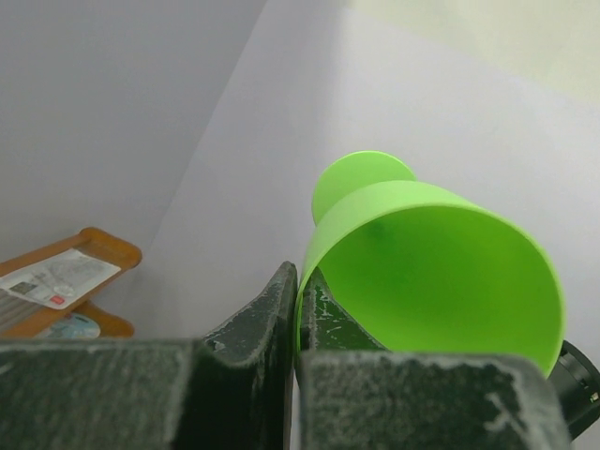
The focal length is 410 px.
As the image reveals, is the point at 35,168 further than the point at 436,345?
Yes

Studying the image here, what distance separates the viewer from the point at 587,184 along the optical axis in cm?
61.4

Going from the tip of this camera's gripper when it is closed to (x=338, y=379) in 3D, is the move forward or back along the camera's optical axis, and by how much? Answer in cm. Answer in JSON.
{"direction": "back", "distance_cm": 11.6}

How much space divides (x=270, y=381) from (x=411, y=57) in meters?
0.749

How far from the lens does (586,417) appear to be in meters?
0.293

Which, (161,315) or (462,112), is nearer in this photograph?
(462,112)

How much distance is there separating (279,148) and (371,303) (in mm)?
630

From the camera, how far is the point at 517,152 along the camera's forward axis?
649 mm

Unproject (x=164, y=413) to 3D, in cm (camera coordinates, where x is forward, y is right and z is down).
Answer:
(3.2, -1.1, 1.5)

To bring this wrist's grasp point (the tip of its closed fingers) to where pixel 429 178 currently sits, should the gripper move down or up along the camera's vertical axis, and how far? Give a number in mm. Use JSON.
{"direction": "up", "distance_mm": 99}

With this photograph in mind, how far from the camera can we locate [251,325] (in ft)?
0.301

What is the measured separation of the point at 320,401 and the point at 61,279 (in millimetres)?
583

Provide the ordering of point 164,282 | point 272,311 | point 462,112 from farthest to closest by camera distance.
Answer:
1. point 164,282
2. point 462,112
3. point 272,311

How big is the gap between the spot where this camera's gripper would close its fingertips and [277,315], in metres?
0.052

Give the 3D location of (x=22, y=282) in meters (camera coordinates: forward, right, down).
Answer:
(0.484, -0.323, 0.067)

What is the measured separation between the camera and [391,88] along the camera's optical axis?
71.9 cm

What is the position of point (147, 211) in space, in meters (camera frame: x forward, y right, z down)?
(0.822, -0.303, -0.027)

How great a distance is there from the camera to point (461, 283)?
168mm

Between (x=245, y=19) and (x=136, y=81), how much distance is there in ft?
0.860

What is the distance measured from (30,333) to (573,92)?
2.931 feet

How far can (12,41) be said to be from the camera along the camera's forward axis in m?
0.477

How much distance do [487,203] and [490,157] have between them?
0.259 ft

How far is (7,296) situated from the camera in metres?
0.454

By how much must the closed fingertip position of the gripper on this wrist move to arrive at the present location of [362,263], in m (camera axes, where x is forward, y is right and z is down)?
(0.050, 0.030, 0.001)

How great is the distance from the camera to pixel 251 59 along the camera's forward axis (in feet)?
2.654

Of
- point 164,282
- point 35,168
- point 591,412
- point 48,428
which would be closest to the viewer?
point 48,428

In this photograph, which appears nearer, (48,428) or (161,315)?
(48,428)
